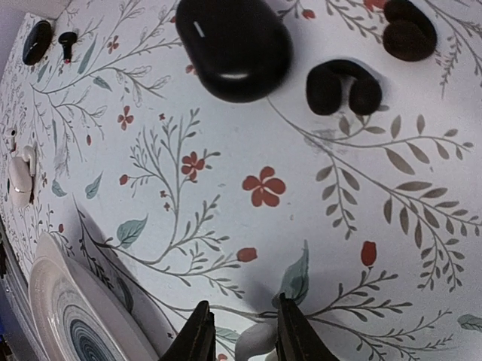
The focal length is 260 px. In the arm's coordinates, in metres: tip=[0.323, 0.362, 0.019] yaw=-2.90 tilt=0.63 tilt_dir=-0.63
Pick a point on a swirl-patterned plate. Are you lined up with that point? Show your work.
Swirl-patterned plate: pixel (83, 323)
Where the gripper would land if lowered straight down: (255, 300)
Offset right in the image ≈ -0.138 m
Offset up in the image ≈ -0.055 m
Image right, in the arm's axes = (cos(yaw), sin(yaw)) = (cos(-2.90), sin(-2.90)) = (-0.971, -0.239)
Image up, in the arm's axes = (-sin(yaw), cos(yaw)) = (0.239, -0.971)
Move = offset right × image right + offset up × image up = -0.138 × (-0.971, -0.239) + (-0.055) × (0.239, -0.971) = (0.121, 0.086) m
Goal = tip + move = (0.323, 0.362) + (0.121, 0.086) = (0.444, 0.448) m
Length of the move = √(0.121² + 0.086²) = 0.148 m
Lined up (within 0.02 m)? 0.148 ≥ 0.02, so no
